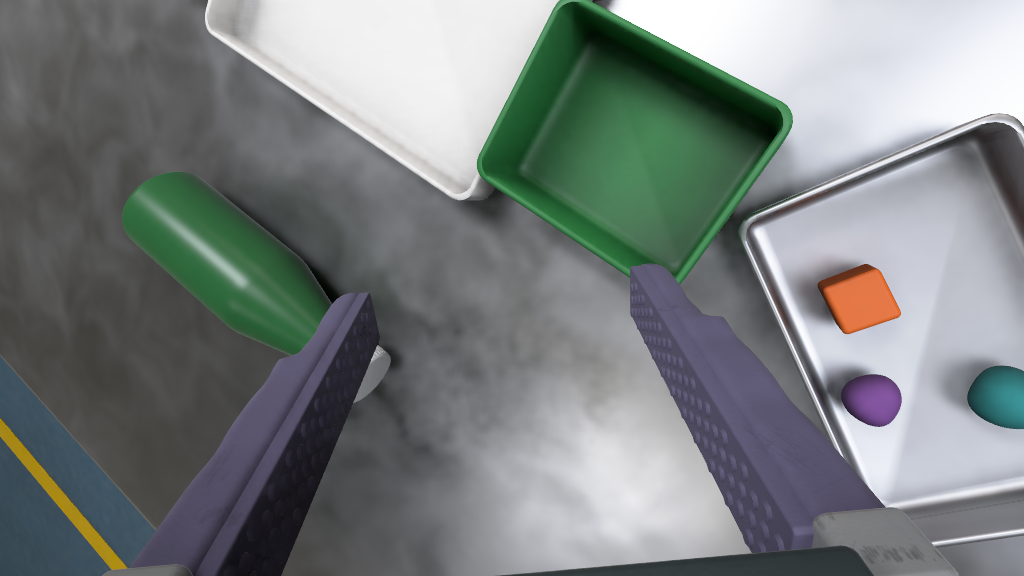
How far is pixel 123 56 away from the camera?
374 mm

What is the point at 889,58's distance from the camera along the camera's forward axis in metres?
0.202

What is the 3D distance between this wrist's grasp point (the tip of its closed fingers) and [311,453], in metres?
0.075

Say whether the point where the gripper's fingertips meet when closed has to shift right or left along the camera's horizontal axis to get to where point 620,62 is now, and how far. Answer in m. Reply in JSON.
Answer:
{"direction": "right", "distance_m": 0.052}

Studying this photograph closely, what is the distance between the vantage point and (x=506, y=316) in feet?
0.929

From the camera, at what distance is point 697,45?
22.8 cm

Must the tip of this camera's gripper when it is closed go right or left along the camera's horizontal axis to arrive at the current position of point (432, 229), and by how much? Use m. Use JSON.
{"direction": "left", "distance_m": 0.041}

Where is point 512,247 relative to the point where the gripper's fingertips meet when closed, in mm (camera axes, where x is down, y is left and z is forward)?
(-26, -3, 108)

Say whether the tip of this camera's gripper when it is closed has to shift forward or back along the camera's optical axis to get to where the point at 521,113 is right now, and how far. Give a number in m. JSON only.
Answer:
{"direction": "forward", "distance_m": 0.064}

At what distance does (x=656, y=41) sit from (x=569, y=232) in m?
0.077

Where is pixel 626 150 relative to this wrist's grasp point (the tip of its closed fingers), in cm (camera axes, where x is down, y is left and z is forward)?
(-6.8, -5.6, 7.5)

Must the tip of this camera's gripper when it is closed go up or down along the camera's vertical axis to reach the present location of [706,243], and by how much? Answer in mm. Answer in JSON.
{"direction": "up", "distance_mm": 21}

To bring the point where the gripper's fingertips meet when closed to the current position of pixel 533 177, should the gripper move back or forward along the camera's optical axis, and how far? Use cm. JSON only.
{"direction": "forward", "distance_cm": 9.4}

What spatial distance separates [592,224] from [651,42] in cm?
8.3

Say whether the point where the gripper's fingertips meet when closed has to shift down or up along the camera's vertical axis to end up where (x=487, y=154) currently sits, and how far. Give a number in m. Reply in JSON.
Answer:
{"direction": "up", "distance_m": 0.062}

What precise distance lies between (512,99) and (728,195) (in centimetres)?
10.1

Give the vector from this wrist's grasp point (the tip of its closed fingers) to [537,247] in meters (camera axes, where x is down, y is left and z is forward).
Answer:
(-0.025, -0.016, 0.102)

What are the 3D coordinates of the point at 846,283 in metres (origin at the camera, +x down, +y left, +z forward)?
(-0.002, -0.125, 0.198)

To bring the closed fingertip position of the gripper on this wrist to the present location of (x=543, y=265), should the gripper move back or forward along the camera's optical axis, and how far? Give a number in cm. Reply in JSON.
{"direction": "forward", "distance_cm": 10.2}

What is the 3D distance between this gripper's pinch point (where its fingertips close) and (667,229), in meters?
0.108
